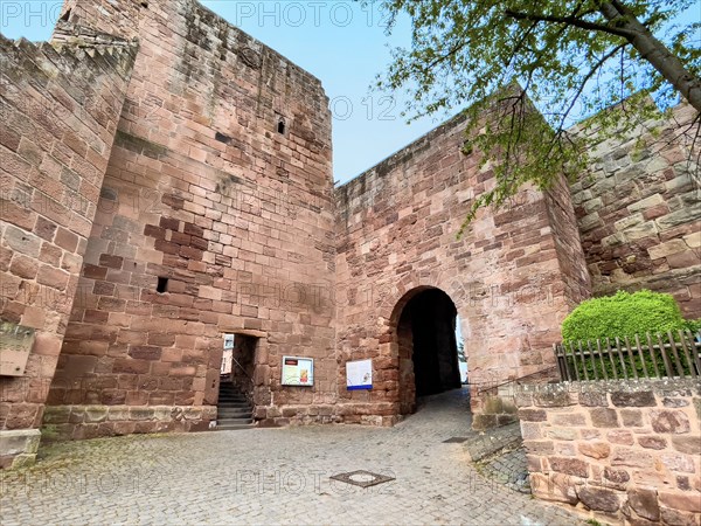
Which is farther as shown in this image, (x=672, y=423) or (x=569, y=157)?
(x=569, y=157)

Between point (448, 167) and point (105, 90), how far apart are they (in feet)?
20.9

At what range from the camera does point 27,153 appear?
470cm

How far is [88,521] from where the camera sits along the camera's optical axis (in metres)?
2.90

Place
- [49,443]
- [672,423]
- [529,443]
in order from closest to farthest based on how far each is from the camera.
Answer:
[672,423]
[529,443]
[49,443]

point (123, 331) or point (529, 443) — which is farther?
point (123, 331)

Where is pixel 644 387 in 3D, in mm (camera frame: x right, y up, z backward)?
(2326, -985, -3133)

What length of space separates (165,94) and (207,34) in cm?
241

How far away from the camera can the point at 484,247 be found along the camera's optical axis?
7.34 m

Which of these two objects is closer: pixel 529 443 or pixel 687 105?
pixel 529 443

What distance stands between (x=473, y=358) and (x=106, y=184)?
286 inches

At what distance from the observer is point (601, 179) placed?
8398mm

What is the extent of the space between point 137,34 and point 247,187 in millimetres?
3926

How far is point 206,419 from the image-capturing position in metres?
7.03

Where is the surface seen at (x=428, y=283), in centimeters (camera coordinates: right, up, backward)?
(159, -42, -811)

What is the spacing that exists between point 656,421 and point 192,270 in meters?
7.28

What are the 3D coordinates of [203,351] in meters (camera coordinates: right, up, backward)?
(-2.76, -1.66, -7.45)

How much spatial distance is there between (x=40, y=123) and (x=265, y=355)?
5.40 metres

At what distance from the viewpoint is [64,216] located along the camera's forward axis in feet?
16.5

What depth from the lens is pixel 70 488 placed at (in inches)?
142

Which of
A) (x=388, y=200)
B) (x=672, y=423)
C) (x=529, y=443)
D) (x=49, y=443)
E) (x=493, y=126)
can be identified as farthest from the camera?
(x=388, y=200)

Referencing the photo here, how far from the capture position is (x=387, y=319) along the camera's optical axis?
857 cm

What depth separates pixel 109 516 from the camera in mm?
3014
